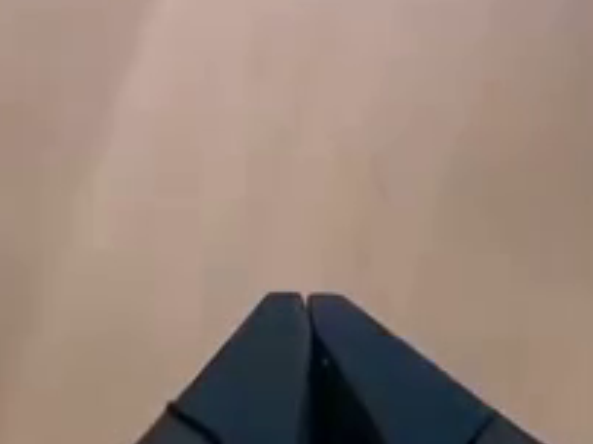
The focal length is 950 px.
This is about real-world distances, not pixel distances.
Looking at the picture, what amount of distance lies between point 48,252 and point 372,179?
87mm

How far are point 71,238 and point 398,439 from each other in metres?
0.16

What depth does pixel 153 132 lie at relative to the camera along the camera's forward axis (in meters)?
0.23

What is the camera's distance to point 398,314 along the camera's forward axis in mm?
252

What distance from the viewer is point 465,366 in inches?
10.17

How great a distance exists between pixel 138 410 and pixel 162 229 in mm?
44

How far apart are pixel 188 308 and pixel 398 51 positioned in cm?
9.1

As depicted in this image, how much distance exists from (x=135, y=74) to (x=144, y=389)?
0.08 m

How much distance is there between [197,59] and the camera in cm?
23.8

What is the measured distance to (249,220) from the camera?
9.42 inches

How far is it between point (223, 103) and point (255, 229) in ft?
0.11

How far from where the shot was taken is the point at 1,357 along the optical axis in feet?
0.70

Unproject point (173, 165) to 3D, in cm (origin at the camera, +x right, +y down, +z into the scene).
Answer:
(-3.1, -1.4, 23.3)

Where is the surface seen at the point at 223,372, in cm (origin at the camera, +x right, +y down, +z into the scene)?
(-0.7, 1.3, 8.3)

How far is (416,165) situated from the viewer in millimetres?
258

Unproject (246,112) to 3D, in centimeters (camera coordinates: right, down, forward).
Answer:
(-1.3, -2.8, 24.1)

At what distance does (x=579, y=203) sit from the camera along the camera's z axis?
0.904 ft

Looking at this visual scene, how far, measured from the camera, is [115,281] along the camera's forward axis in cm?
22.6
